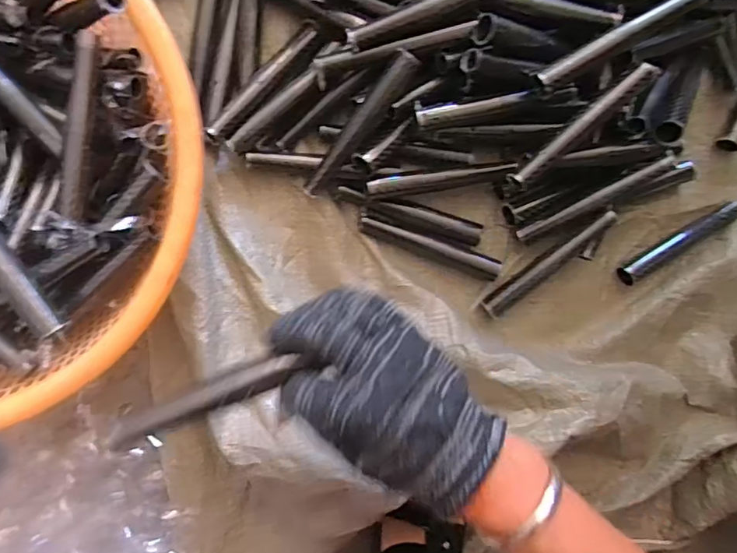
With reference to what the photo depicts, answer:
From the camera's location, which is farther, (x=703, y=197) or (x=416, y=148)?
(x=703, y=197)

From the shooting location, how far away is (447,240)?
549 mm

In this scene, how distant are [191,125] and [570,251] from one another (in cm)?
37.6

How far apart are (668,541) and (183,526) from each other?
49.1cm

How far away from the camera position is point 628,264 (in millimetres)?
577

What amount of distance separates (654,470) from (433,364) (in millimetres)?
395

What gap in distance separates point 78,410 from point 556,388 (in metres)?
0.439

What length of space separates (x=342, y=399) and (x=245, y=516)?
1.034 ft

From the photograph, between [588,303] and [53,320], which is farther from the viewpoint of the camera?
[588,303]

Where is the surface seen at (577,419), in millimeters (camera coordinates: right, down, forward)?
(185, 127, 495)

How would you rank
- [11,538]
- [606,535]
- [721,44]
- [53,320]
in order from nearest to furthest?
[606,535], [53,320], [11,538], [721,44]

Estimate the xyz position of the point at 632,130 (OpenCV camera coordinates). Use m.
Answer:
(0.239, -0.133, 0.508)

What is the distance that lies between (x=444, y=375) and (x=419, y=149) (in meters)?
0.274

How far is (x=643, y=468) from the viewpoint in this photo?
0.580 meters

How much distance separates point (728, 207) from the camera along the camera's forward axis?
596mm

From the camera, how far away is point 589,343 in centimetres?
57.1

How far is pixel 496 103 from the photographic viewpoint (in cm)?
49.1

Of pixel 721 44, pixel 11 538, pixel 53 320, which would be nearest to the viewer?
pixel 53 320

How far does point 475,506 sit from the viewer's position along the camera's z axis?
290 millimetres

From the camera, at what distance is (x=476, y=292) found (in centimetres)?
55.4

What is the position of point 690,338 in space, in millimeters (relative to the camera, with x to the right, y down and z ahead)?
(337, 65, 592)

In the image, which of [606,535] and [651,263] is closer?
[606,535]

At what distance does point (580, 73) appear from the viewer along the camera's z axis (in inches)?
19.13
